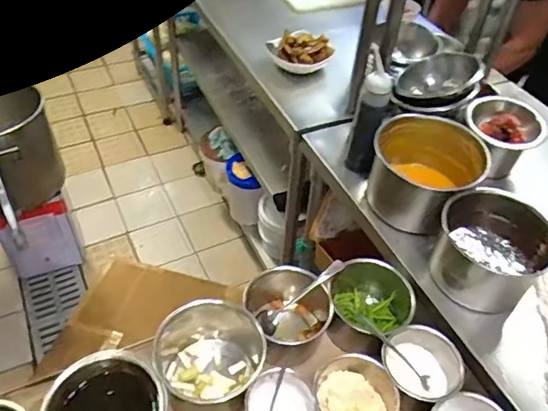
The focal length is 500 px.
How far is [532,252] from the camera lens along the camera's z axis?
790 mm

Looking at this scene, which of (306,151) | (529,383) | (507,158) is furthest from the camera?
(306,151)

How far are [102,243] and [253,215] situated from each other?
64.1 centimetres

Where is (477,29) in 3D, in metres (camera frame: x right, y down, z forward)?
(0.482, -0.417, 1.186)

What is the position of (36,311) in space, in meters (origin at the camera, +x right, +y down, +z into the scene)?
(-0.779, 0.349, 1.646)

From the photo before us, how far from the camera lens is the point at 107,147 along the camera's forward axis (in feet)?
7.327

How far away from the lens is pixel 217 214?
1.944 meters

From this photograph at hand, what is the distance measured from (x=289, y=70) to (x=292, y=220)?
387 millimetres

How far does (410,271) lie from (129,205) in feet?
4.583

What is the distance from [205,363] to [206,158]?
109.3 centimetres

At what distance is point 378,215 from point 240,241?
38.80 inches

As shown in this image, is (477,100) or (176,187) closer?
(477,100)

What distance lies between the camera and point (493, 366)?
0.724 metres

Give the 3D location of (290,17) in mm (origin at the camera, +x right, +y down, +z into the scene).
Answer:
(45, -526, 1402)

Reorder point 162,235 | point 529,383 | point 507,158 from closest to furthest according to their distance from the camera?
1. point 529,383
2. point 507,158
3. point 162,235

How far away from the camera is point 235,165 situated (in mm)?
1628

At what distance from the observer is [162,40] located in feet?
6.663

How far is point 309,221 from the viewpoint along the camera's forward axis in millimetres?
1238

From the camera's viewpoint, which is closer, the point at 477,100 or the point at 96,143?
the point at 477,100

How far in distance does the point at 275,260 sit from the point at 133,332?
1.652 ft

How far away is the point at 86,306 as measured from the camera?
65.31 inches

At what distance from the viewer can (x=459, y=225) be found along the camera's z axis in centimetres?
85.6

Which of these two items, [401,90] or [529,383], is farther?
[401,90]
